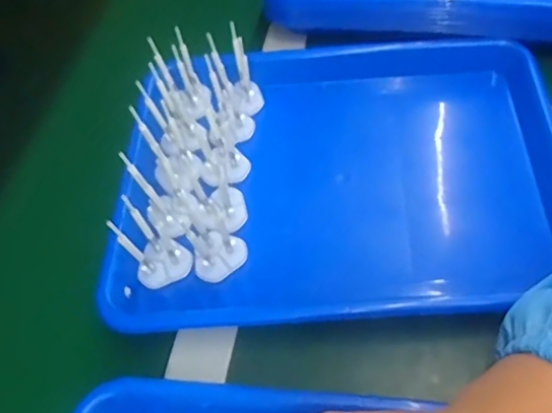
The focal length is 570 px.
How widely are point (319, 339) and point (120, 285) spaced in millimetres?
141

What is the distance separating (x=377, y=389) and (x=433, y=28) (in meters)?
0.305

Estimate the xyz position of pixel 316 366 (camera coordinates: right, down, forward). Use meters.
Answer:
(0.029, 0.108, 0.388)

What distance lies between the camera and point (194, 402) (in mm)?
351

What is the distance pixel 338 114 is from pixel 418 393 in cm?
23.1

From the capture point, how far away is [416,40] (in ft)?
1.600

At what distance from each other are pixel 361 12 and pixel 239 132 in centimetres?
15.2

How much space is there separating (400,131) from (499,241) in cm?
12.1

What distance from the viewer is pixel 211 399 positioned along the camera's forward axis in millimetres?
348

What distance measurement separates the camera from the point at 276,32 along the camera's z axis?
54.4cm

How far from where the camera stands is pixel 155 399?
0.351 m

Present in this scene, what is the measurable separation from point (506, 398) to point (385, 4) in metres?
0.345

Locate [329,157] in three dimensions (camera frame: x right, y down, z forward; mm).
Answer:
(46, -40, 461)

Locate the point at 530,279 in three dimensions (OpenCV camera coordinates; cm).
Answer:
(17.5, 5.0, 37.6)

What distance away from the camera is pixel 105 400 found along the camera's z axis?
13.55 inches

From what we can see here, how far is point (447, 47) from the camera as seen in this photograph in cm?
47.6

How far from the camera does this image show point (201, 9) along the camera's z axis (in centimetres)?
78.6

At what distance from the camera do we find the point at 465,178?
43.0 cm
